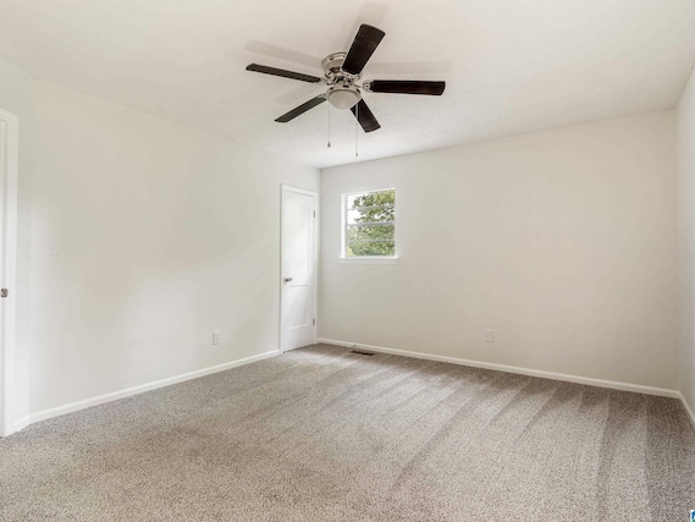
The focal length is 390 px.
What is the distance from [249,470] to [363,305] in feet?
10.4

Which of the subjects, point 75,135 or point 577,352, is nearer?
point 75,135

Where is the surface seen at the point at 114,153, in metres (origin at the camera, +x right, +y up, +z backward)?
(-1.96, 0.90, -3.15)

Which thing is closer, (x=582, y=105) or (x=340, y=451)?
(x=340, y=451)

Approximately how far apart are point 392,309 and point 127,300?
9.80ft

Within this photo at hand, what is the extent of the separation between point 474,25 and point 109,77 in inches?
97.9

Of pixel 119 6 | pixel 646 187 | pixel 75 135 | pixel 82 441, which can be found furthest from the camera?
pixel 646 187

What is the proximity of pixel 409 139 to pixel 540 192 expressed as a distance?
4.69 feet

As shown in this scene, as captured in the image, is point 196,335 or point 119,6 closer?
point 119,6

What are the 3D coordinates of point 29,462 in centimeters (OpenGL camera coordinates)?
(-181, -115, -212)

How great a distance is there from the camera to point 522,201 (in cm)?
408

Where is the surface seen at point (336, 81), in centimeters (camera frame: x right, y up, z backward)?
(-7, 116, -248)

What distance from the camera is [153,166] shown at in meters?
3.44

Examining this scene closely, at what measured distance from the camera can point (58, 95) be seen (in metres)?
2.79

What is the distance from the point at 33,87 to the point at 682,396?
554 centimetres

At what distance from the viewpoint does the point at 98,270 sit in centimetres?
305

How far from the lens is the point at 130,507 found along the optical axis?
1.75m

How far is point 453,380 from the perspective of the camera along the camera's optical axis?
3.81m

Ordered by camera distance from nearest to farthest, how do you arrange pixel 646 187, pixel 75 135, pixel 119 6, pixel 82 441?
pixel 119 6, pixel 82 441, pixel 75 135, pixel 646 187

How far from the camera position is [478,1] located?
1994mm

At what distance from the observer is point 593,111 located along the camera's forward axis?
346 centimetres

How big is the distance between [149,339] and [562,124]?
14.2 feet

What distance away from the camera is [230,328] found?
4.17m
